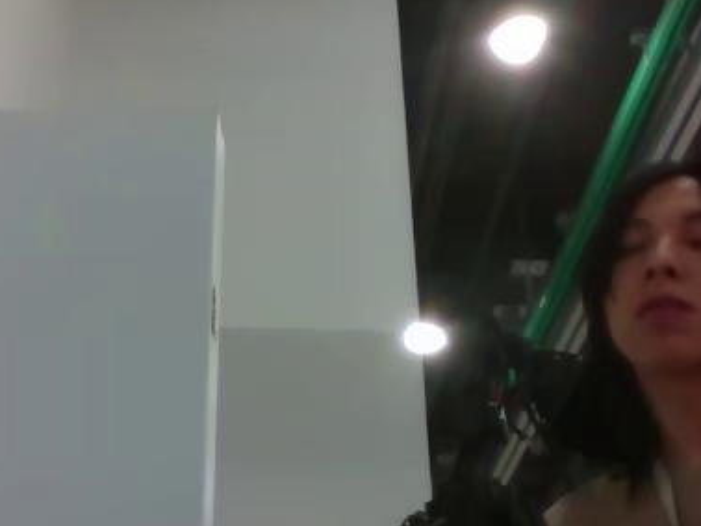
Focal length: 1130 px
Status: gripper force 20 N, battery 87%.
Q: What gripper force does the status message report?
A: 20 N.
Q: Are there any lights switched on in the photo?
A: Yes, there are bright lights on overhead.
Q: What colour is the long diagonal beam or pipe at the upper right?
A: Green.
Q: Let me know the depth of point x=536, y=125. Measure in meters.
A: 4.11 metres.
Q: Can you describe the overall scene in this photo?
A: Pale grey panels or walls fill the left side of the view, seen from a low angle. On the right, a person with dark hair is partly in view beneath a dark ceiling with bright lights and a green beam or pipe.
